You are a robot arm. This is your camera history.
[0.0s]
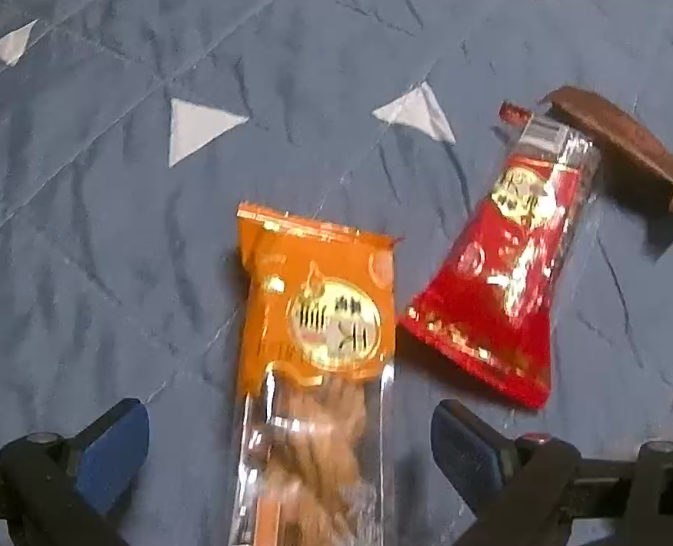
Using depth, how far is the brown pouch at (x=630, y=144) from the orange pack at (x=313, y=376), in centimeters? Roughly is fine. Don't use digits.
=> Seventeen centimetres.
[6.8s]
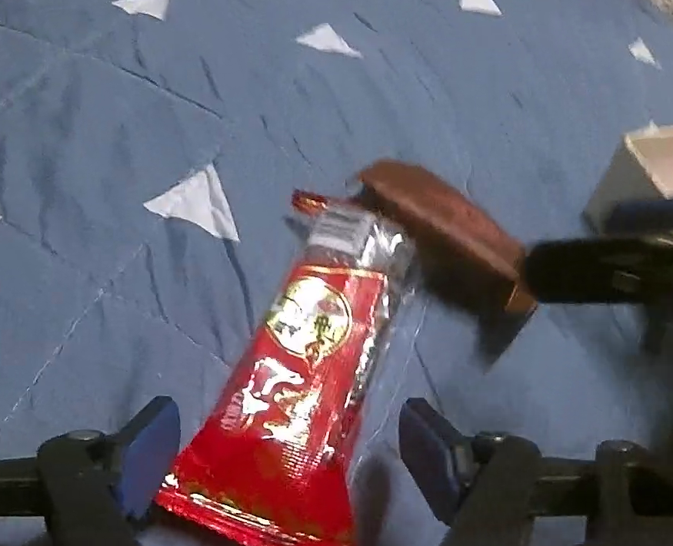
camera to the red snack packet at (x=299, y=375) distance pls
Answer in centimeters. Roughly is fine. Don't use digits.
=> Sixteen centimetres.
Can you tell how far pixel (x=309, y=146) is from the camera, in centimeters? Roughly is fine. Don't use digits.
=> Twenty-five centimetres.
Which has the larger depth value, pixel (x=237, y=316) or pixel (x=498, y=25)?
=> Pixel (x=498, y=25).
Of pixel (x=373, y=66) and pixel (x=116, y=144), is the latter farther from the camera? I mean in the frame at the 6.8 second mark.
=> No.
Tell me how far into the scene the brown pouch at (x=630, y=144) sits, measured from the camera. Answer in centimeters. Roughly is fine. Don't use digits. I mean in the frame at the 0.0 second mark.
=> Twenty-two centimetres.
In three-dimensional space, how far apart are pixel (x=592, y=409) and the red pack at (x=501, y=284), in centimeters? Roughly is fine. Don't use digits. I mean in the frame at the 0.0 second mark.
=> Six centimetres.
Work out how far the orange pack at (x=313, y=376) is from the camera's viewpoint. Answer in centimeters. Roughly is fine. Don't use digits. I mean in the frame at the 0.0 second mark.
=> Sixteen centimetres.
